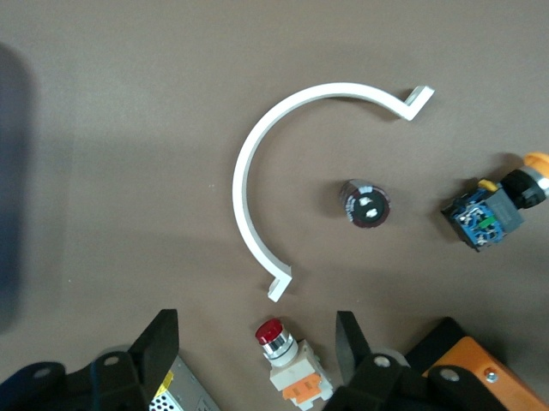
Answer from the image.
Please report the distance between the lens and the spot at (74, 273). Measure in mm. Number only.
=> 298
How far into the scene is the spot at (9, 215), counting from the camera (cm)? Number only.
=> 29.1
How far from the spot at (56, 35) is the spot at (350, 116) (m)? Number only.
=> 0.241
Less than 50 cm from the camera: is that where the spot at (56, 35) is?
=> Yes
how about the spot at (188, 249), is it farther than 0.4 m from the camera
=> No
